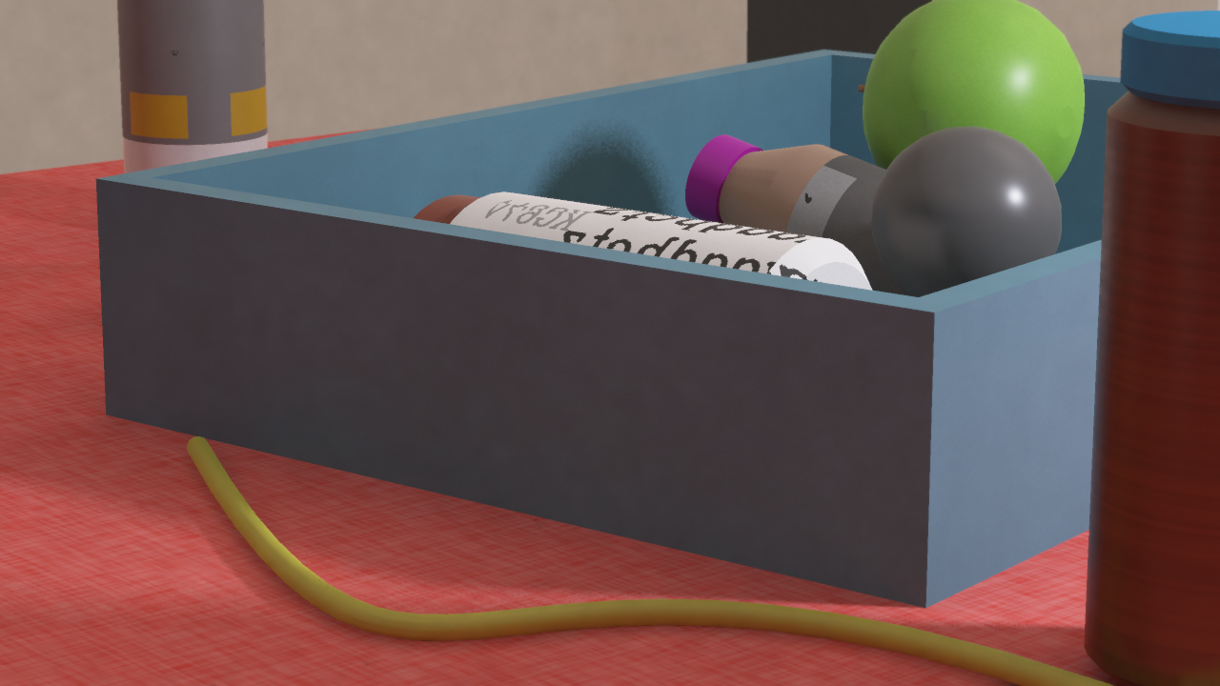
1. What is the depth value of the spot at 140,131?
1126 millimeters
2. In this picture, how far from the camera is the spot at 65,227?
1159 millimeters
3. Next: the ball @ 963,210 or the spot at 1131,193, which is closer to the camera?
The spot at 1131,193
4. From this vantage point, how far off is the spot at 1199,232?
579 millimeters
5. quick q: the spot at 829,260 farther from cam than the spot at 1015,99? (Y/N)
N
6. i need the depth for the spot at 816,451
690 millimeters
